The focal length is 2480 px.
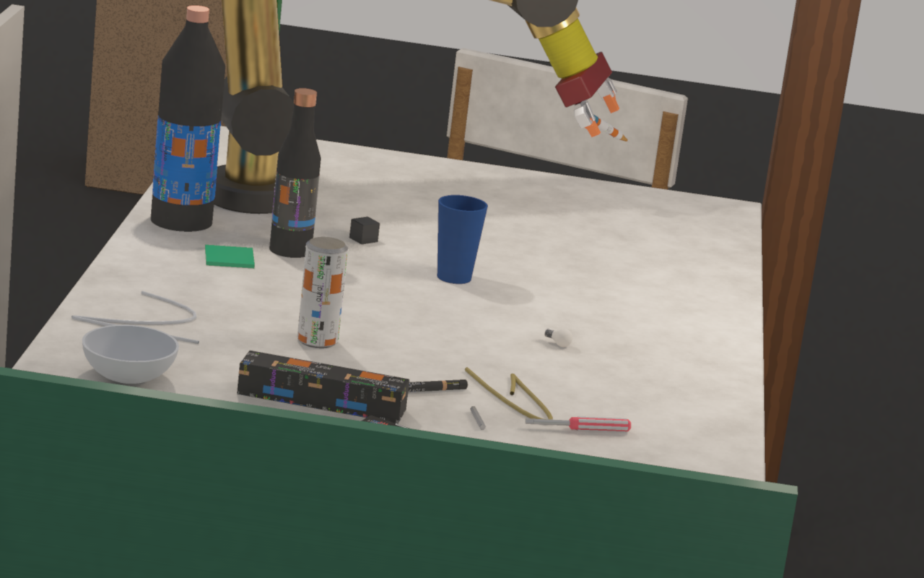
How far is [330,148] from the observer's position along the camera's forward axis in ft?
12.835

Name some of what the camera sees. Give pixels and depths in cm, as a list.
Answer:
- cup (458, 236): 337.3 cm
- block (364, 230): 350.4 cm

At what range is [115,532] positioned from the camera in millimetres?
2648

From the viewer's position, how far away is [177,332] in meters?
3.126

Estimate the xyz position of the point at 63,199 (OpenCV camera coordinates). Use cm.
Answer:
(-95.4, -21.5, 592.4)

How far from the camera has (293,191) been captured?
339.3 centimetres

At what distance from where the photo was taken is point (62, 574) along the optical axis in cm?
267.3

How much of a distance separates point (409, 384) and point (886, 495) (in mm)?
2057

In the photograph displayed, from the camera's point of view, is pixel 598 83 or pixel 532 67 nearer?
pixel 598 83

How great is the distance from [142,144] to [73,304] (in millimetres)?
2831

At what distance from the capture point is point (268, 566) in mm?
2642

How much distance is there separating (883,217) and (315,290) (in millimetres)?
3669

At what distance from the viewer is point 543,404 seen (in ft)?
9.935

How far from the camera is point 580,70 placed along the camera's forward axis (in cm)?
371.2

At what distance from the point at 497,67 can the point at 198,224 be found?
99.7 cm

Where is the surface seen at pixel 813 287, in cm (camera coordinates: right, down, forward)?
(84.4, -0.4, 594.8)

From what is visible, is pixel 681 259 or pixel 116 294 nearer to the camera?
pixel 116 294

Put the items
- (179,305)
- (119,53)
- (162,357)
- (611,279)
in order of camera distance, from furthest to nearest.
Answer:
(119,53), (611,279), (179,305), (162,357)
